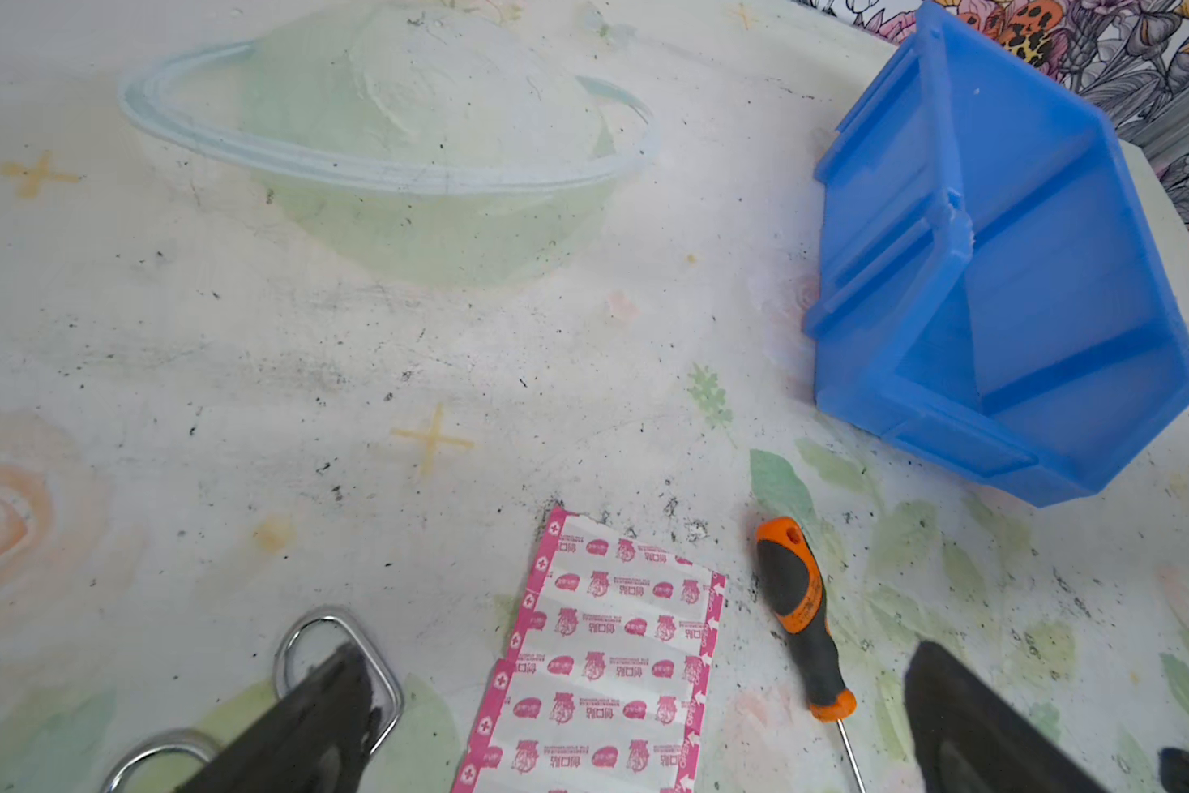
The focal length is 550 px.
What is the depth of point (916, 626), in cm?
28.6
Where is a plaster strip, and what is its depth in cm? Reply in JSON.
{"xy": [608, 743], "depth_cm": 21.2}
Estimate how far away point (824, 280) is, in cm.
36.0
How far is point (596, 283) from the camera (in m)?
0.306
